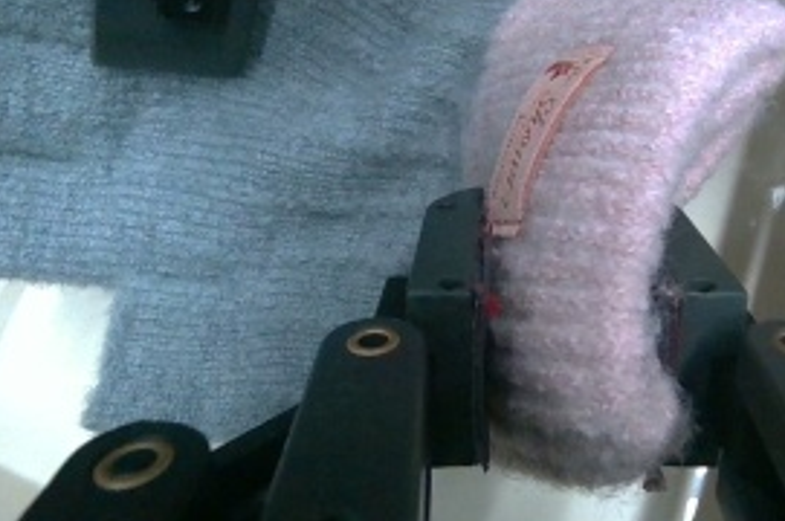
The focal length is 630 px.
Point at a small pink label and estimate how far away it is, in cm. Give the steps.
Position in the image: (534, 137)
Endpoints: (487, 230), (580, 50)
Span in the image = √((580 - 487)² + (230 - 50)²) = 203 px
Physical span ≈ 3.2 cm
Distance from the camera = focal length · physical span / span in the image = 630 · 3.2 / 203 = 9.9 cm
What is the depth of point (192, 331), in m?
0.11
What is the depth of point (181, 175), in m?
0.11
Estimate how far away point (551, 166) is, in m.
0.09
